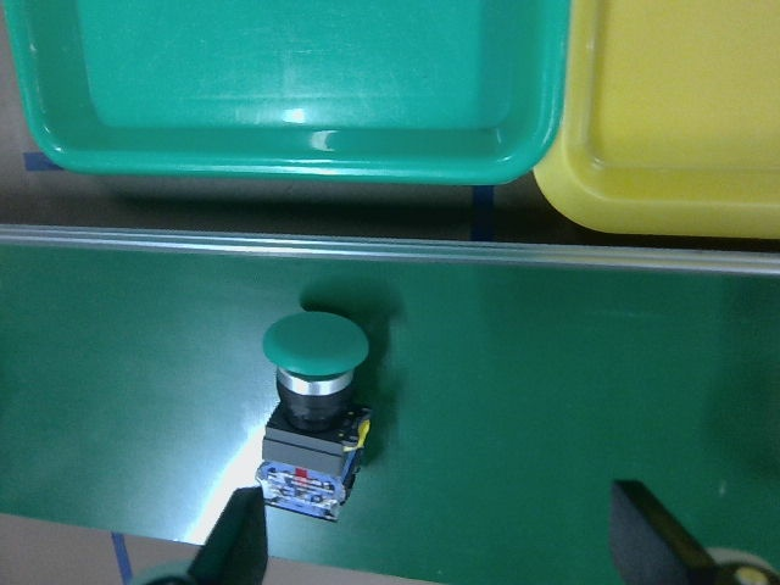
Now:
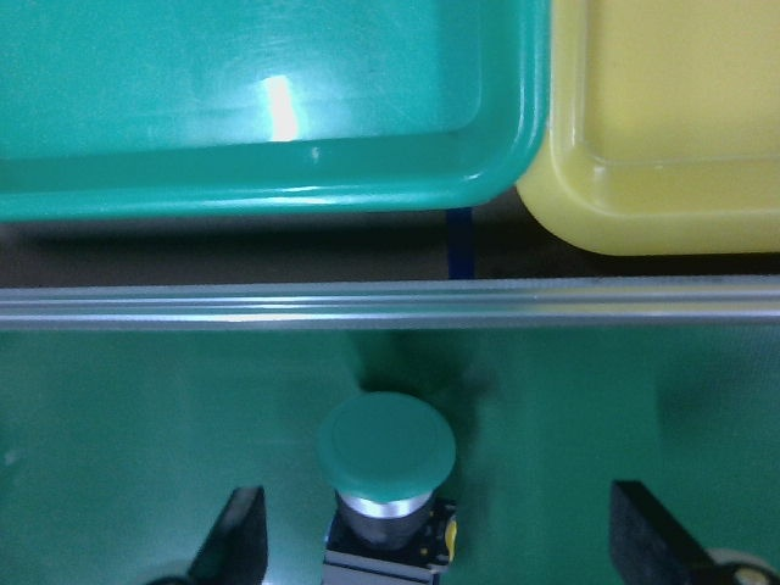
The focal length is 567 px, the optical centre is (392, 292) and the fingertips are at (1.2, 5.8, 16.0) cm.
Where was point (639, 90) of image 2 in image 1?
[634, 109]
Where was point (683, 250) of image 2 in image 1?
[665, 231]
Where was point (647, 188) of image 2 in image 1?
[637, 184]
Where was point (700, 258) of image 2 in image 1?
[680, 240]
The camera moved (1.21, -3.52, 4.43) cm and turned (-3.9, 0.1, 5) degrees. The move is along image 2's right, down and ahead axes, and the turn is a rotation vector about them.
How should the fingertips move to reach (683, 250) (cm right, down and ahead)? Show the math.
Match in image 1: (665, 231)
Lens distortion: small
With the camera's turn undone = (665, 231) rotated by (3.9, -0.1, -5) degrees = (659, 168)
Disparity in y = 168 - 250 = -82 px
Pixels from centre = 168 - 292 = -124 px
Depth = (focal length · move down - pixels from centre · move ahead) / disparity = (567 · (-3.52) - (-124) · 4.43) / (-82) = (-1995.84 - (-549.32)) / (-82) = -1446.52 / (-82) = 17.6 cm
Right of the camera = (x - centre x) · depth / focal length = (683 - 392) · 17.6 / 567 = 9.0 cm
Down from the camera = (y - centre y) · depth / focal length = (250 - 292) · 17.6 / 567 = -1.3 cm
From the fingertips = (right, down, depth) - fingertips = (9.0, -1.3, 17.6) - (1.2, 5.8, 16.0) = (7.8, -7.1, 1.6) cm
Between the fingers? no
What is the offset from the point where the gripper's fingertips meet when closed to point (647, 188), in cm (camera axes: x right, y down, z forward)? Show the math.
Match in image 1: (637, 184)
Lens distortion: small
With the camera's turn undone = (637, 184) rotated by (3.9, -0.1, -5) degrees = (628, 122)
Disparity in y = 122 - 188 = -66 px
Pixels from centre = 122 - 292 = -170 px
Depth = (focal length · move down - pixels from centre · move ahead) / disparity = (567 · (-3.52) - (-170) · 4.43) / (-66) = (-1995.84 - (-753.1)) / (-66) = -1242.74 / (-66) = 18.8 cm
Right of the camera = (x - centre x) · depth / focal length = (647 - 392) · 18.8 / 567 = 8.5 cm
Down from the camera = (y - centre y) · depth / focal length = (188 - 292) · 18.8 / 567 = -3.4 cm
From the fingertips = (right, down, depth) - fingertips = (8.5, -3.4, 18.8) - (1.2, 5.8, 16.0) = (7.3, -9.2, 2.8) cm
Between the fingers? no
